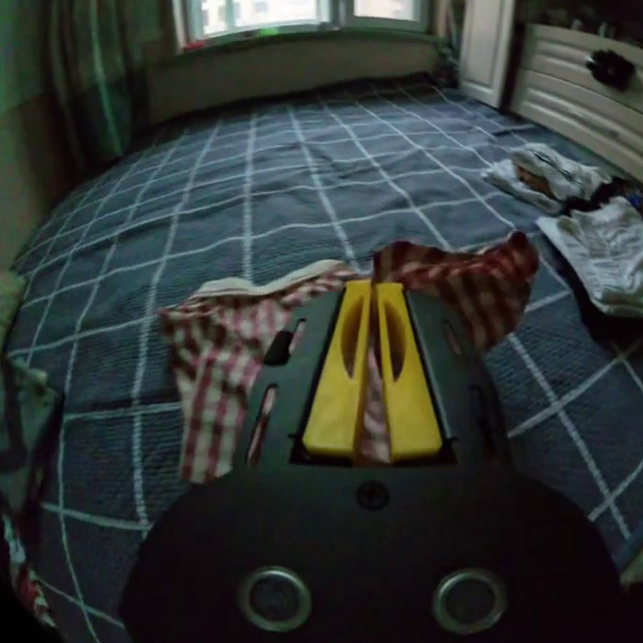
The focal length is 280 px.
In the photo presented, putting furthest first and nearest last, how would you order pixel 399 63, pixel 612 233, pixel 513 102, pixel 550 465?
pixel 399 63 → pixel 513 102 → pixel 612 233 → pixel 550 465

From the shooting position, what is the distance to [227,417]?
0.296 m

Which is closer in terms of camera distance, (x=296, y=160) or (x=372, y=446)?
(x=372, y=446)

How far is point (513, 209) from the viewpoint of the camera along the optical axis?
47.4cm

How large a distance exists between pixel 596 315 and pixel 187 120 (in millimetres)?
1833

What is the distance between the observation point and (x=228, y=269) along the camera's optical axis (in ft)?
1.499

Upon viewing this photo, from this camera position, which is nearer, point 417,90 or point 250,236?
point 250,236

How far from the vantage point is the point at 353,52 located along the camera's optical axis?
3.362 feet

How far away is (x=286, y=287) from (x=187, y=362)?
0.561 ft

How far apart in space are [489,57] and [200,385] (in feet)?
5.388

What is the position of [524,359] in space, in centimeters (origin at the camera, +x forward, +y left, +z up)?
(30.5, -26.8, -6.1)

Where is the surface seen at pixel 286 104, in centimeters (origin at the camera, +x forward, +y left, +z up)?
(111.1, 22.9, 105.9)

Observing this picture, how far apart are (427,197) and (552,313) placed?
0.366m

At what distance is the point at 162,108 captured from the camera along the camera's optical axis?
1.117 meters

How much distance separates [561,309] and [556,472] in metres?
0.258

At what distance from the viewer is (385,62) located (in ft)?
3.528

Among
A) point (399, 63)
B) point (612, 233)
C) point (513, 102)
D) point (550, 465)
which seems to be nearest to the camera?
point (550, 465)

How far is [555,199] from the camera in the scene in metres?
0.448

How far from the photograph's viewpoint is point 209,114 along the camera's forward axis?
46.17 inches

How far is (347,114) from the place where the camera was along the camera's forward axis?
0.960 m

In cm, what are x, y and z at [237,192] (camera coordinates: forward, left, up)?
(61.4, 21.5, 30.2)

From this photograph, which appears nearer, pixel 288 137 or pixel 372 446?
pixel 372 446

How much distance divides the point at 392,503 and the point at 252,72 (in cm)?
171.7
